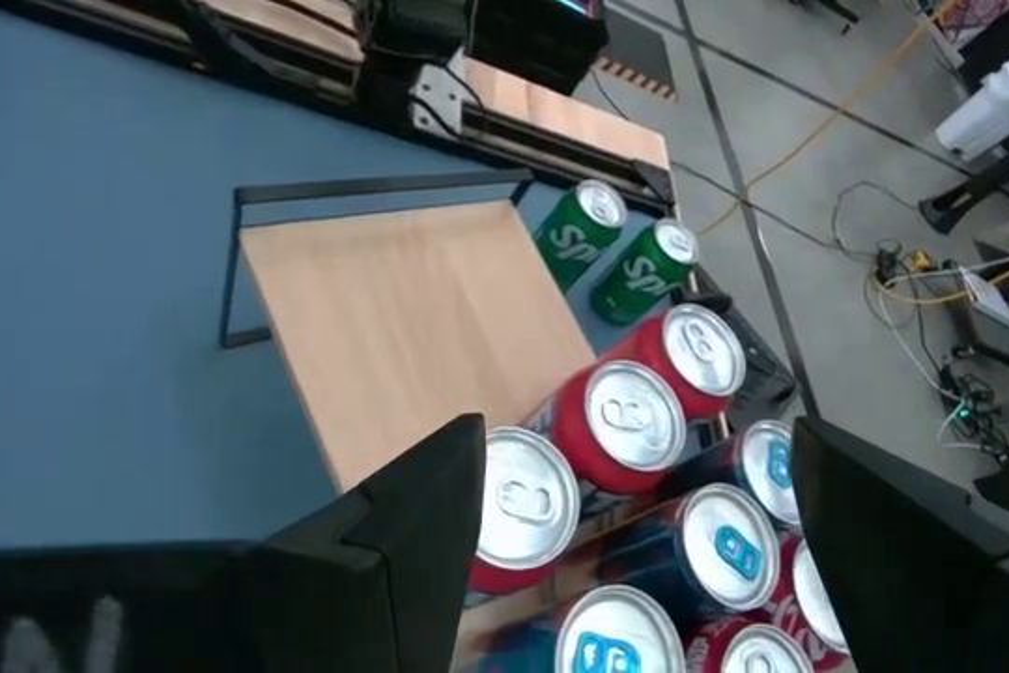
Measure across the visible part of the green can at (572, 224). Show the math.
Actual size ≈ 6.2 cm
Edges: (555, 208), (602, 253)
Size in the image = √((602 - 555)² + (253 - 208)²) = 65 px
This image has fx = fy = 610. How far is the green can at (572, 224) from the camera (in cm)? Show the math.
Depth = focal length · actual size / size in the image = 610 · 6.2 / 65 = 58.2 cm
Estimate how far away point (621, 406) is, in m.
0.27
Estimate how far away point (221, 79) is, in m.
0.57
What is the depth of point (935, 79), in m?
4.98
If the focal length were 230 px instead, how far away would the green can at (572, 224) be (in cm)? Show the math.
Depth = focal length · actual size / size in the image = 230 · 6.2 / 65 = 21.9 cm
